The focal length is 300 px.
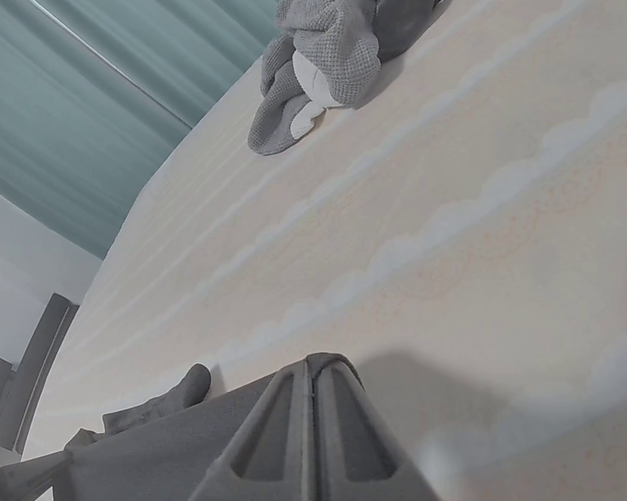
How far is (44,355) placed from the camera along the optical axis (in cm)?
169.7

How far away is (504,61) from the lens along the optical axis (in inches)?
5.13

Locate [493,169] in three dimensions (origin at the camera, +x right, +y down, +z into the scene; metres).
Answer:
(0.075, -0.031, 0.112)

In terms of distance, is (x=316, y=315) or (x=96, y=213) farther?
(x=96, y=213)

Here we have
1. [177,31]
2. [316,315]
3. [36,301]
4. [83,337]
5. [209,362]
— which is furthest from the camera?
[36,301]

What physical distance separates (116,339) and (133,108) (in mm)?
1520

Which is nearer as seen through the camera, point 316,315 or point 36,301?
point 316,315

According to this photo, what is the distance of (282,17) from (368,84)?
0.161 metres

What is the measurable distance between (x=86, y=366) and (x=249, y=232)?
1.466 feet

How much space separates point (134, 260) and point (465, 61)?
59.9cm

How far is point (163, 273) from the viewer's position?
35.1cm

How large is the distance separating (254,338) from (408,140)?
0.140 m

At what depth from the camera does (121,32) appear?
107.0 centimetres

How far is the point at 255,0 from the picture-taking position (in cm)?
105.4

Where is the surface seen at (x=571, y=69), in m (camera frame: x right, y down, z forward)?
(0.119, -0.077, 0.097)

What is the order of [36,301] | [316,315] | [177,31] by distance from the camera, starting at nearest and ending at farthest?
[316,315] → [177,31] → [36,301]

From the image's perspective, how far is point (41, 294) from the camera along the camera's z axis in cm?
187.1

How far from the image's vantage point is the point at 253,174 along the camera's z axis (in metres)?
0.301

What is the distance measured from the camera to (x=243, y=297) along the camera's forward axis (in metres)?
0.197

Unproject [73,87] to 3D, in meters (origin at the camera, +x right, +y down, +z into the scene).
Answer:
(-1.324, -0.846, 1.226)

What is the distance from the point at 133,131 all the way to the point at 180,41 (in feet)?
2.001

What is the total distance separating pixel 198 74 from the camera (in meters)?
1.287

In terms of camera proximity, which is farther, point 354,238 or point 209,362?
point 209,362
